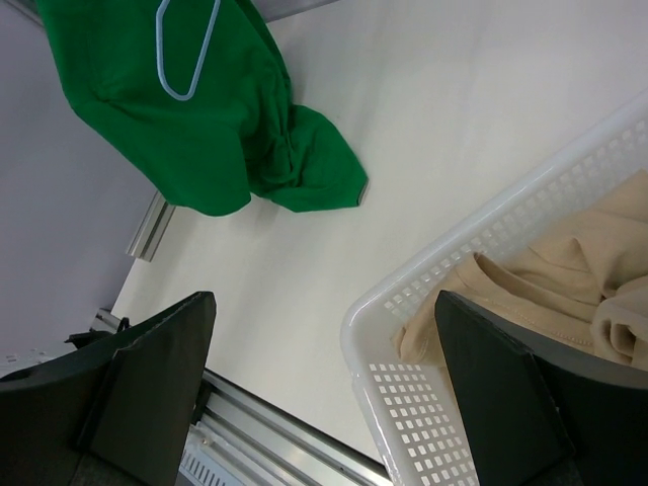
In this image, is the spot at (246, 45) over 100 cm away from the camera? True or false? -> False.
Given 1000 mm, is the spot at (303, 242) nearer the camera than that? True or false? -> True.
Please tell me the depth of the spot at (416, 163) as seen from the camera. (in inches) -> 20.0 in.
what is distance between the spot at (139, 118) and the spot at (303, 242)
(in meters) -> 0.257 m.
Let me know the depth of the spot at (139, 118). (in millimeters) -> 450 mm.
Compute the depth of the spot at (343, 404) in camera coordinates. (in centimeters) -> 43.8 cm.
